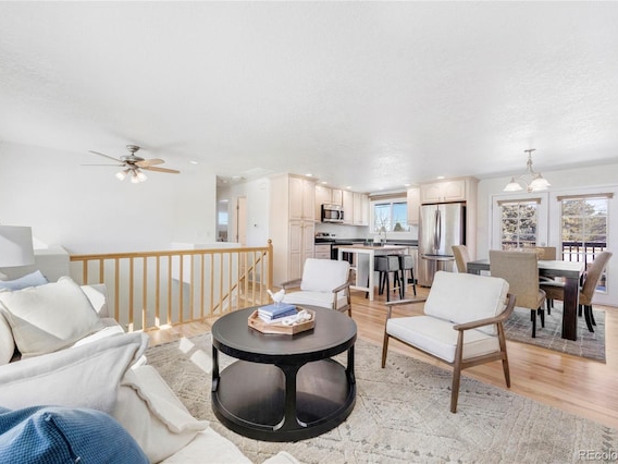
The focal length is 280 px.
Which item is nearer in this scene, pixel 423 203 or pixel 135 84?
pixel 135 84

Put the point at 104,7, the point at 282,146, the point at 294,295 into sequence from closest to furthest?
1. the point at 104,7
2. the point at 294,295
3. the point at 282,146

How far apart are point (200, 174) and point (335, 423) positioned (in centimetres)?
517

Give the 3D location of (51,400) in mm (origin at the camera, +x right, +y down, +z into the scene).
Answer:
(-560, 365, 598)

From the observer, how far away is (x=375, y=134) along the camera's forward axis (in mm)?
3345

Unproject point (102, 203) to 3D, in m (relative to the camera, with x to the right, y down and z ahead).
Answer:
(-3.40, -0.48, 4.56)

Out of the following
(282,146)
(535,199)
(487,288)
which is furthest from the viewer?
(535,199)

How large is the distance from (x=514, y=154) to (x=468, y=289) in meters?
2.88

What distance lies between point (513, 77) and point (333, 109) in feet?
4.55

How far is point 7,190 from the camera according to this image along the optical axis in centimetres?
374

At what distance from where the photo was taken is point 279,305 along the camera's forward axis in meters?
2.01

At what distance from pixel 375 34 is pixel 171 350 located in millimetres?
3019

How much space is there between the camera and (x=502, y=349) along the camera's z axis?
2.06 metres

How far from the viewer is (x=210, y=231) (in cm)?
589

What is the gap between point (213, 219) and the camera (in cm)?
591

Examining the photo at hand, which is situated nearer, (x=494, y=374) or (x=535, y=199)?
(x=494, y=374)

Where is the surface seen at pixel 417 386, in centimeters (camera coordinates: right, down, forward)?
(81, 115, 215)

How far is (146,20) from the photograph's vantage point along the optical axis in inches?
61.5

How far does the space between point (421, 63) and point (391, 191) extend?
18.7 feet

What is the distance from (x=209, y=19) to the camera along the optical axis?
1567 mm

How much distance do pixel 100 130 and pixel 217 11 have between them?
260cm

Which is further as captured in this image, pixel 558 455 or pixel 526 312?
pixel 526 312

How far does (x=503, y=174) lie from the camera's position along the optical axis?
548 cm
